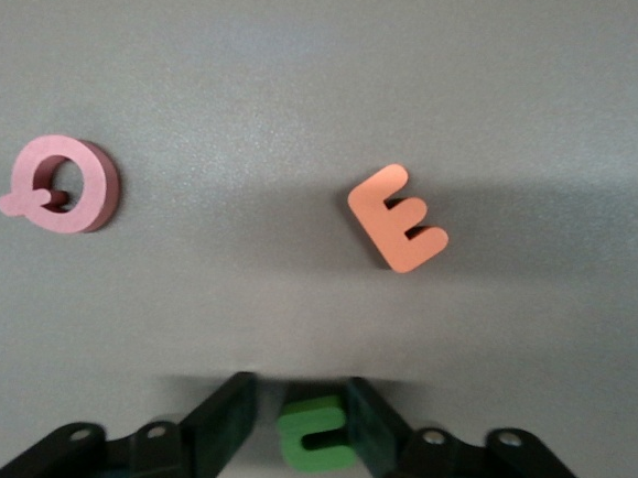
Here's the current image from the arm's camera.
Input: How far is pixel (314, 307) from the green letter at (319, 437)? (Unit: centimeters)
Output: 4.5
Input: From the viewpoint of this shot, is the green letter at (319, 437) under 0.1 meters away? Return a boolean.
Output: False
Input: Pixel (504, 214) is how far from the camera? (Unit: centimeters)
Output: 13.8
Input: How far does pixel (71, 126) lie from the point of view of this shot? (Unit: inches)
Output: 5.7
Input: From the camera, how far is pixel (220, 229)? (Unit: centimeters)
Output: 14.6
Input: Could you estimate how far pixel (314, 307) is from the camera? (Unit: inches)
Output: 5.8
